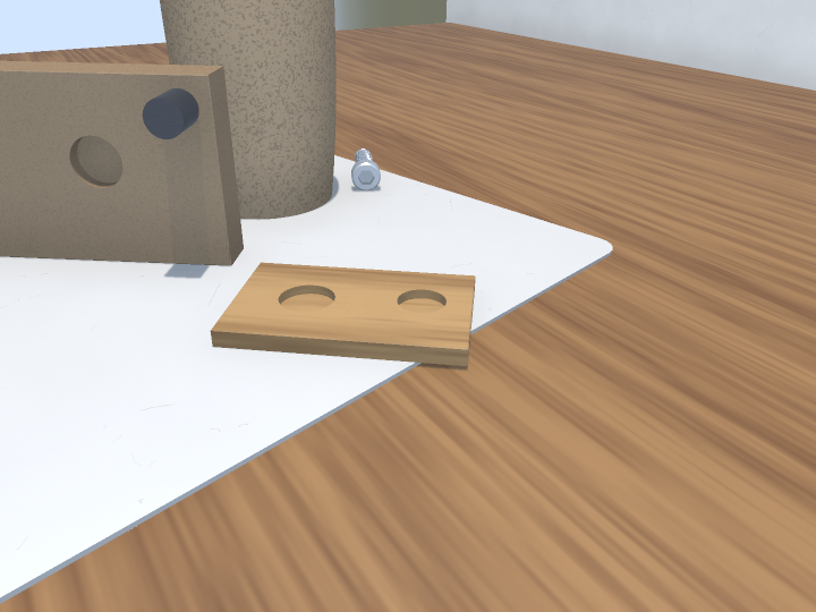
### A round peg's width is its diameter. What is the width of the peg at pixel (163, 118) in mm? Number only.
18

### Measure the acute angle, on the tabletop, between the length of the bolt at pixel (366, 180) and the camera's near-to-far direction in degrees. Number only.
6

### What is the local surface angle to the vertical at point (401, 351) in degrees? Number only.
0

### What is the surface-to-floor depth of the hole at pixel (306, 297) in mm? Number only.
4

